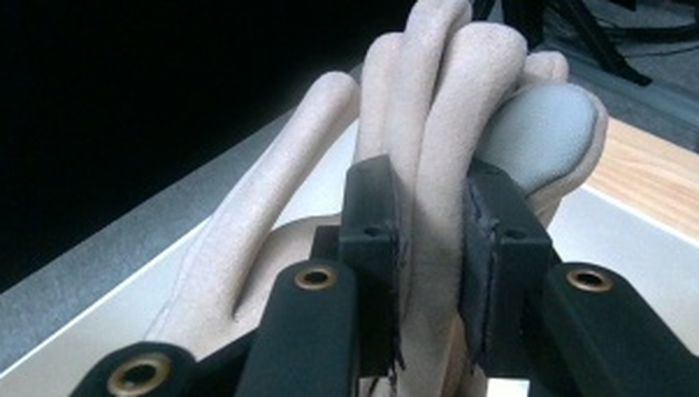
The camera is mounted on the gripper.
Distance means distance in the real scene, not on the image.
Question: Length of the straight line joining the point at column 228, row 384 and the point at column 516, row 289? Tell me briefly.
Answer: Around 1.7 inches, point to point.

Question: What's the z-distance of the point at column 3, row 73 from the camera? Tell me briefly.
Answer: Close to 26.1 inches.

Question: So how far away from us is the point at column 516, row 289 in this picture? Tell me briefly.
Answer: Estimated at 3.0 inches.

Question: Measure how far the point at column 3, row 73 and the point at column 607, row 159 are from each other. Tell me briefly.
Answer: The distance is about 28.3 inches.

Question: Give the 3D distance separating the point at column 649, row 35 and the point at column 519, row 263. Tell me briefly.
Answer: Looks like 60.9 inches.

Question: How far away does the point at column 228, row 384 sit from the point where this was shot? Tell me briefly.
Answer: Depth: 2.7 inches.

